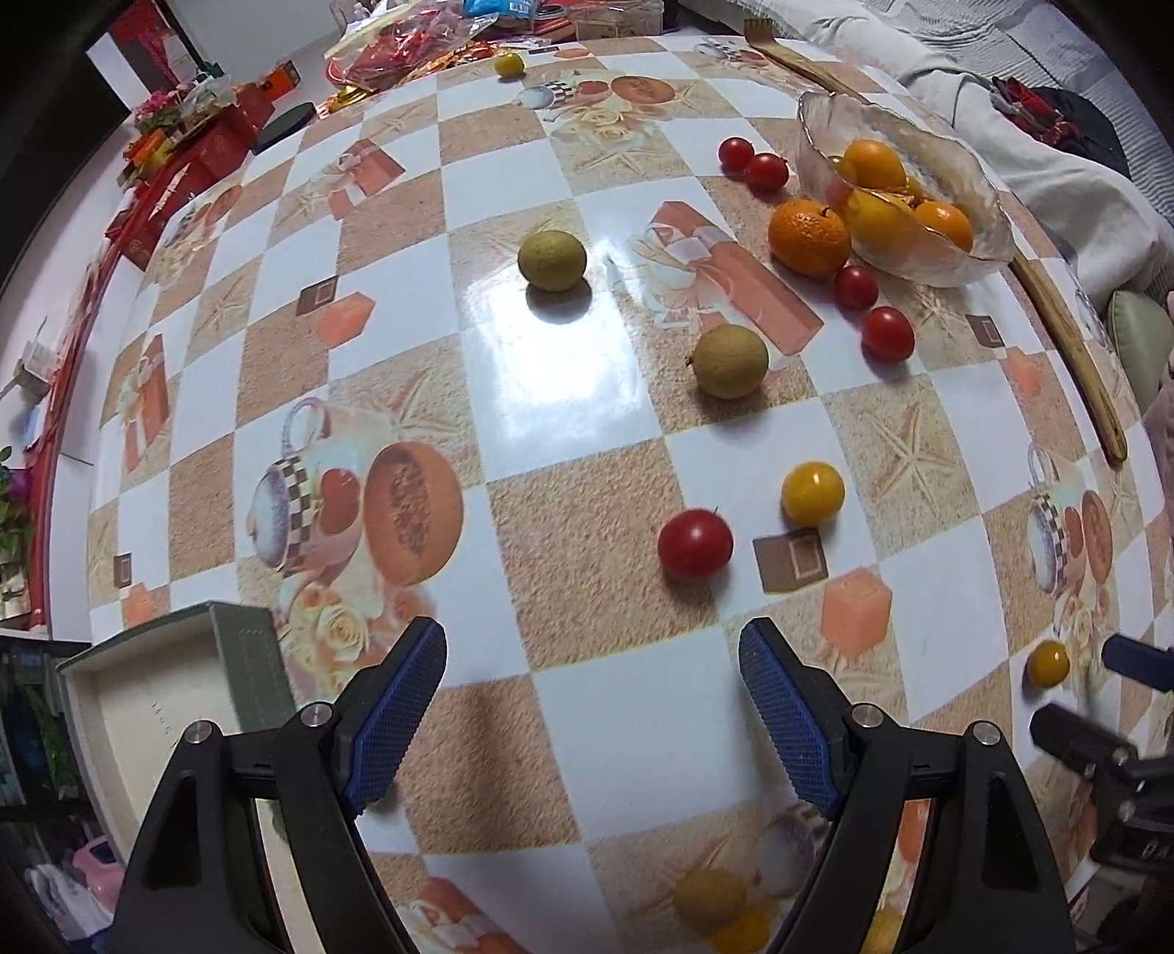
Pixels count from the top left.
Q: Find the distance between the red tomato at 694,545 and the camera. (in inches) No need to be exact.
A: Around 5in
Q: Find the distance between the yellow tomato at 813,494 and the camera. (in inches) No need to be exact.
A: Around 5in
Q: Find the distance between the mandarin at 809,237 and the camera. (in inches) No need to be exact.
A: Around 6in
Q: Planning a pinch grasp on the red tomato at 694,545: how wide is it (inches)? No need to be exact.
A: Around 1in
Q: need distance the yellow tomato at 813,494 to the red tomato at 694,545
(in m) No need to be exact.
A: Around 0.04m
